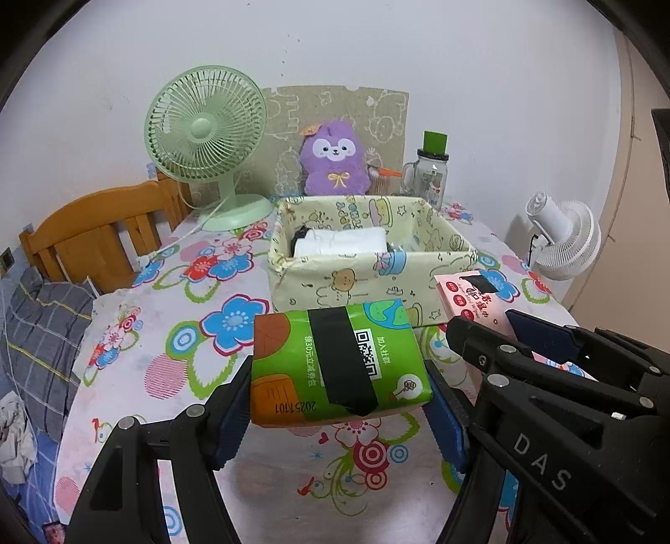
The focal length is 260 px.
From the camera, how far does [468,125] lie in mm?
526

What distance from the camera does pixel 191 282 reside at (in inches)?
13.21

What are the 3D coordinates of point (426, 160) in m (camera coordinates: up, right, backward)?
(0.282, 0.189, -0.477)

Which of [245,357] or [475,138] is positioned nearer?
[245,357]

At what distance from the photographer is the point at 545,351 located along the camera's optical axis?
4.12 inches

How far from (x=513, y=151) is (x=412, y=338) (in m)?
0.827

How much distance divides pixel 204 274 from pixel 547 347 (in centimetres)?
40.7

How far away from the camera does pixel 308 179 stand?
49.8 cm

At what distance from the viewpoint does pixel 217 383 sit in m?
0.218

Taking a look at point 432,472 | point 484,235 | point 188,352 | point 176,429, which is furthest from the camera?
point 484,235

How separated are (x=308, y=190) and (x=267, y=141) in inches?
7.24

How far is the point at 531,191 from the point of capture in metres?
0.656

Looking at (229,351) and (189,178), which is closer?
(229,351)

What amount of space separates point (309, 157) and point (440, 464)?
21.79 inches

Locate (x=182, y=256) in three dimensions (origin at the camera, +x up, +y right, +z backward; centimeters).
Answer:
(6.4, -27.3, -39.2)

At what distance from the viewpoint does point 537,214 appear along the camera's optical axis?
1.807 ft

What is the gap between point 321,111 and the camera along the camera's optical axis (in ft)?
1.616

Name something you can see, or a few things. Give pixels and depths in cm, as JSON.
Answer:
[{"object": "green tissue pack", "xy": [335, 360], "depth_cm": 10.0}]
